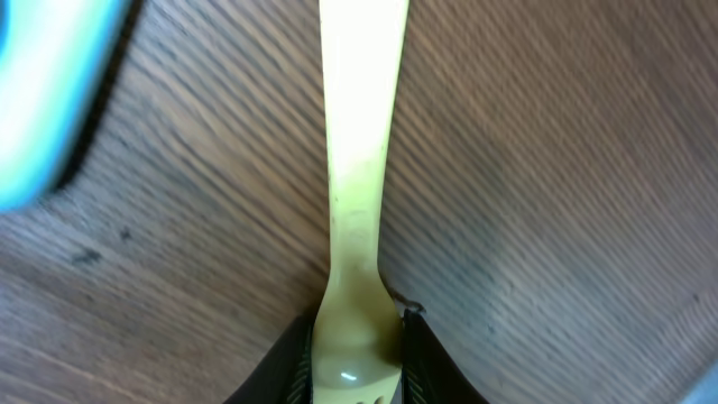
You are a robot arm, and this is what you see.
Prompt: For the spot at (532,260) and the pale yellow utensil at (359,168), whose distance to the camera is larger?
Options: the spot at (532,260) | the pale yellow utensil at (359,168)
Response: the spot at (532,260)

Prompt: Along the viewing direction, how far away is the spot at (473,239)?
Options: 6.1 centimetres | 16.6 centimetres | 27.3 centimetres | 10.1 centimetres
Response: 10.1 centimetres

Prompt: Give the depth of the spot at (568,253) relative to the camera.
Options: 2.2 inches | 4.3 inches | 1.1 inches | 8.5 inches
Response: 4.3 inches

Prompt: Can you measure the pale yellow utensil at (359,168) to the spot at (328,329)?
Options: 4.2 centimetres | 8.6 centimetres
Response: 4.2 centimetres

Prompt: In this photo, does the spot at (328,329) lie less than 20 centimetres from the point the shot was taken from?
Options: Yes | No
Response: Yes

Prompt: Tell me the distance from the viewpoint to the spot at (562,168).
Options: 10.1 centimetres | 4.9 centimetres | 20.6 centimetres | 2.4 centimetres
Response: 10.1 centimetres

